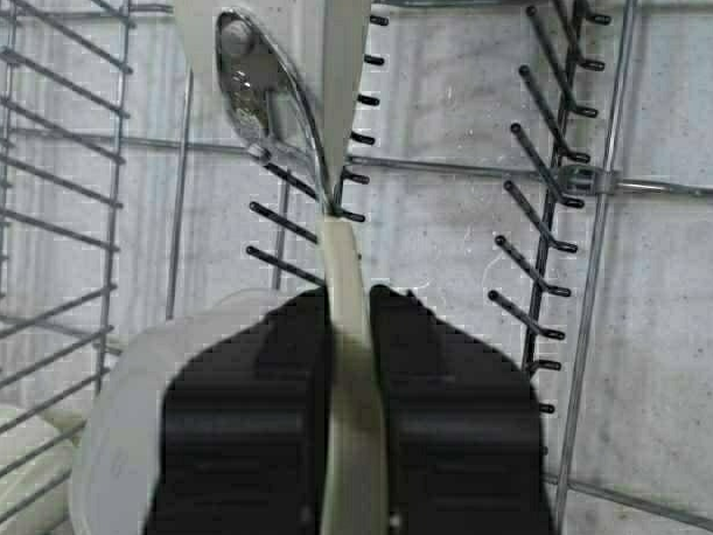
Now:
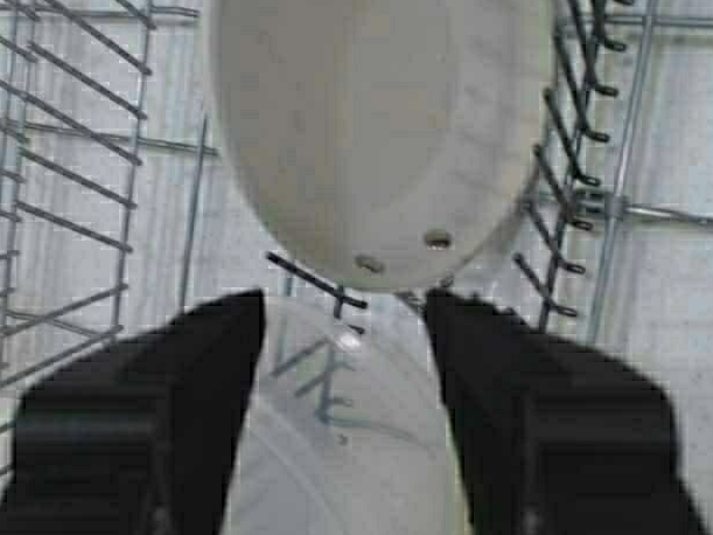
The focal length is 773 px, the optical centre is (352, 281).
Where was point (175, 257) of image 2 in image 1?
[164, 255]
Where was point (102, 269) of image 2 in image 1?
[91, 269]
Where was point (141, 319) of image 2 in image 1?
[132, 319]
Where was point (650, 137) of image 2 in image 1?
[639, 109]
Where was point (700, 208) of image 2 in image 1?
[693, 179]
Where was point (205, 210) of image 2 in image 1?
[192, 207]
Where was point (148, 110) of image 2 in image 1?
[130, 109]
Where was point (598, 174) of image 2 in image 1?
[587, 149]
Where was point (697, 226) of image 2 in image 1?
[690, 197]
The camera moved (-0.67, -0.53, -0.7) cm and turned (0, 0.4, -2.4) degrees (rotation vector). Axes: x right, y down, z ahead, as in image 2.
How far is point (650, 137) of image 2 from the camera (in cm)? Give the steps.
Match in image 1: (639, 109)
Lens distortion: small
Without the rotation = (639, 109) rotated by (0, -0.4, 2.4) degrees = (640, 121)
Disparity in y = 121 - 137 = -16 px
Pixels from centre = 121 - 281 = -160 px
Depth = (focal length * move down - pixels from centre * move ahead) / disparity = (773 * (-0.53) - (-160) * (-0.7)) / (-16) = (-409.69 - 112) / (-16) = -521.69 / (-16) = 32.6 cm
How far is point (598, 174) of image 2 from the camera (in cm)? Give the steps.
Match in image 1: (587, 149)
Lens distortion: small
Without the rotation = (587, 149) rotated by (0, -0.4, 2.4) degrees = (586, 159)
Disparity in y = 159 - 174 = -15 px
Pixels from centre = 159 - 281 = -122 px
Depth = (focal length * move down - pixels from centre * move ahead) / disparity = (773 * (-0.53) - (-122) * (-0.7)) / (-15) = (-409.69 - 85.4) / (-15) = -495.09 / (-15) = 33.0 cm
